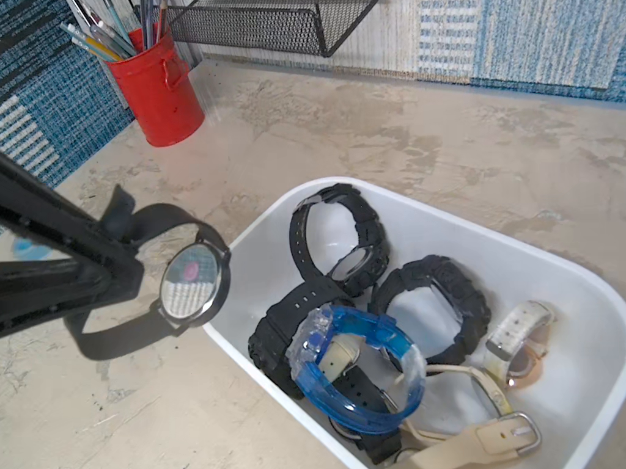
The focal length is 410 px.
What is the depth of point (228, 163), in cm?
52.0
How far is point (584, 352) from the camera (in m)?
0.24
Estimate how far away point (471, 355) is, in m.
0.28
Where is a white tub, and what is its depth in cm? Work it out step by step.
Pixel: (562, 396)
Edges: (237, 237), (593, 453)
Apparent span = sqrt((593 - 237)**2 + (453 - 237)**2) = 416 px
Real span ~ 25.1 cm
Distance = focal length * real span / apparent span = 410 * 25.1 / 416 = 24.7 cm
